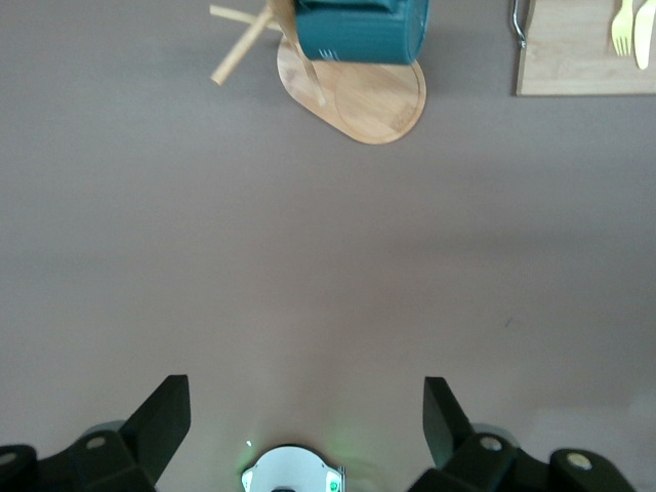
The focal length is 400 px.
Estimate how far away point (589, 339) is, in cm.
67.7
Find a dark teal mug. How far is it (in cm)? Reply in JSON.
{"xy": [363, 31], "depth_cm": 32.2}
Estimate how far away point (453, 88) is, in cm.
56.7
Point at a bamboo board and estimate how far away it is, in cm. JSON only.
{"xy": [568, 58], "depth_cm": 53.8}
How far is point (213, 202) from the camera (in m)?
0.62
